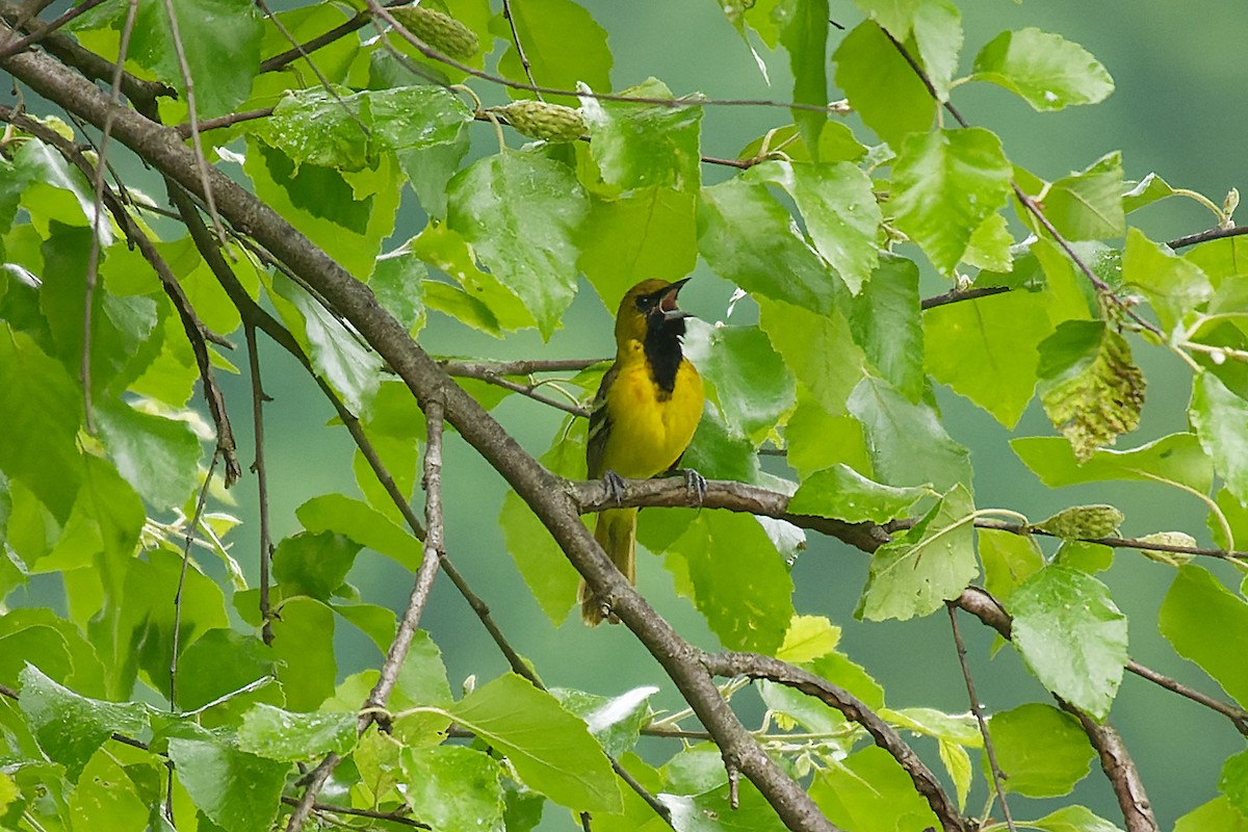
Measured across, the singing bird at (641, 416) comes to 0.045 meters.
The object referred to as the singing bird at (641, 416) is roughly 0.150 meters long.
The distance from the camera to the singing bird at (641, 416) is 0.935 meters.
